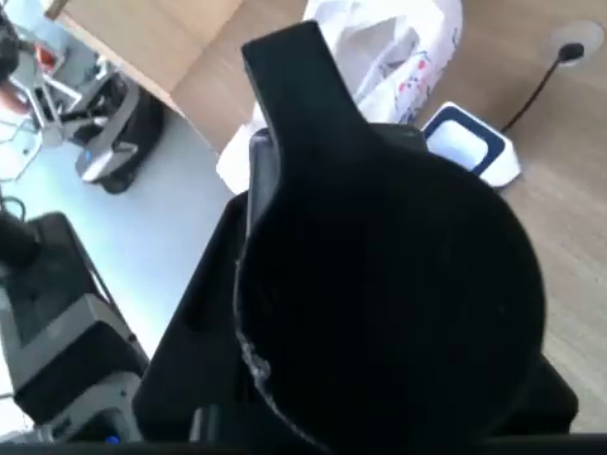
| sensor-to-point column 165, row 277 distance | 1.8 m |
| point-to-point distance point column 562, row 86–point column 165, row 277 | 1.6 m |
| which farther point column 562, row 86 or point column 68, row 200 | point column 68, row 200 |
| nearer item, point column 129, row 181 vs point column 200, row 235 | point column 200, row 235 |
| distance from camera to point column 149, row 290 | 1.8 m |
